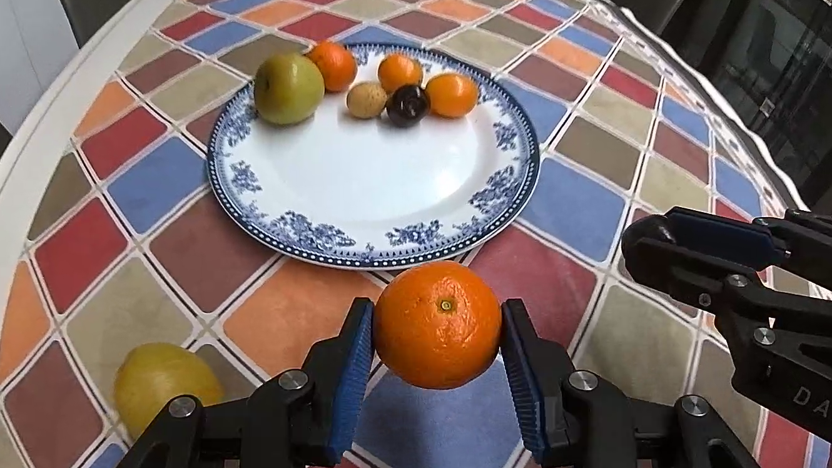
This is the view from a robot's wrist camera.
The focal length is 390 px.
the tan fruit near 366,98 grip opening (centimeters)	2.8
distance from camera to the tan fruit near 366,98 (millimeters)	245
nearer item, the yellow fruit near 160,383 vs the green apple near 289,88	yellow fruit
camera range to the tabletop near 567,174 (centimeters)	25.6
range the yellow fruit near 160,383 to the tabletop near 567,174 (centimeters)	25.8
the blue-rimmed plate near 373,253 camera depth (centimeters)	18.2
